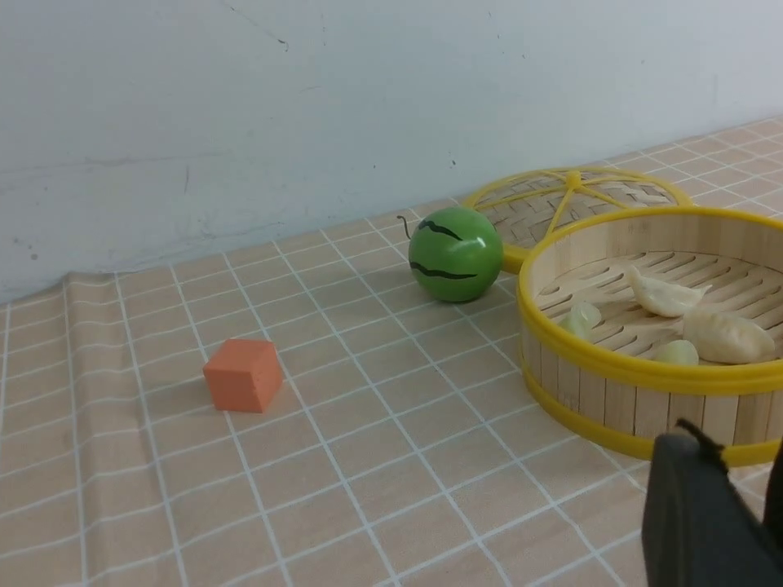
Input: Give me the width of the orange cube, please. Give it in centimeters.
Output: It measures about 5.2 centimeters.
